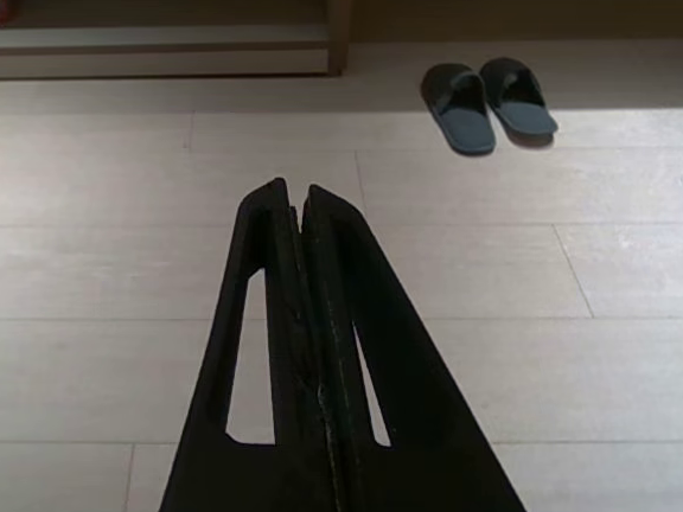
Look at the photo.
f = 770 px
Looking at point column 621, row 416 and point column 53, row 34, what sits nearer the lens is point column 621, row 416.
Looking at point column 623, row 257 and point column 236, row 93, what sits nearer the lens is point column 623, row 257.
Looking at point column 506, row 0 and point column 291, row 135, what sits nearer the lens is point column 291, row 135.
